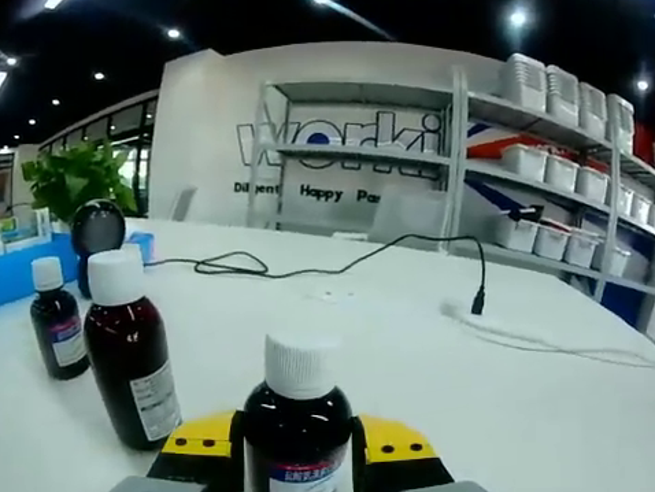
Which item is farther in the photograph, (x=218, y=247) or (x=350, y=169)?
(x=350, y=169)

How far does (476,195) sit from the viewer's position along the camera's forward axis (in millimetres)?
2246

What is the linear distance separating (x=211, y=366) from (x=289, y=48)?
3.230 metres

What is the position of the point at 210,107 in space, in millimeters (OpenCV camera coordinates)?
(-1253, -1569, 2768)

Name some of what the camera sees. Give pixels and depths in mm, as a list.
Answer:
- small medicine bottle (296,439): 85 mm

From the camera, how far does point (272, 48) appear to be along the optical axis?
102.01 inches

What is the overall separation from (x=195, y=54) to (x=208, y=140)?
121.6 cm

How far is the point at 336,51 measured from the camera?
8.041 feet

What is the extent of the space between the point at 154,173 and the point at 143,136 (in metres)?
1.115

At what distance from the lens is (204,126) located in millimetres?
2823

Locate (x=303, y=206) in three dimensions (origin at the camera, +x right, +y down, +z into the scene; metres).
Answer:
(-0.225, -0.381, 2.752)

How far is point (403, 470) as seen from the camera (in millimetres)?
60

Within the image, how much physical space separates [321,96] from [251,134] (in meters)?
0.858

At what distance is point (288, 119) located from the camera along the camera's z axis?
2657mm

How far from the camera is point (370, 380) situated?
8.90 inches

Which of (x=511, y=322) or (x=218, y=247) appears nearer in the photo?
(x=511, y=322)

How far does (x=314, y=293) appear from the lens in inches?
16.77

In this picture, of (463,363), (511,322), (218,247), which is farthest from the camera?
(218,247)
